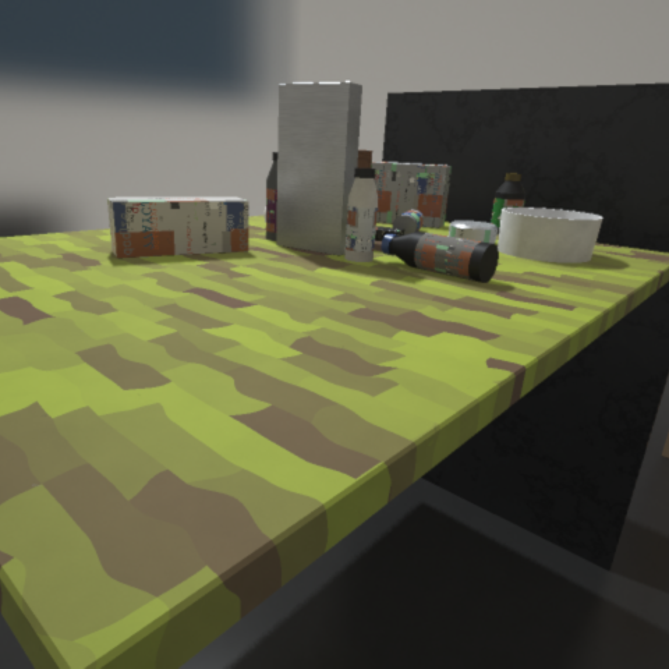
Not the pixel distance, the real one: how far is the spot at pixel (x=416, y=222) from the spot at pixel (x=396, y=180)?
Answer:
About 22 centimetres
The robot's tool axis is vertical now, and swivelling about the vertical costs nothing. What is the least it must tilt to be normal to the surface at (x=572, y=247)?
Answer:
About 87°
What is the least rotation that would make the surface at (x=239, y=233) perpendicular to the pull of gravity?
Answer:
About 90°
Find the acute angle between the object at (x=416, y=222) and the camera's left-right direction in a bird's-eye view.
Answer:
About 72°
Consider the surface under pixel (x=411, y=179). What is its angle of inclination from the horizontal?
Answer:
About 90°
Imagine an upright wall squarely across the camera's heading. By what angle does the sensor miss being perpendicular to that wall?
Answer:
About 70°
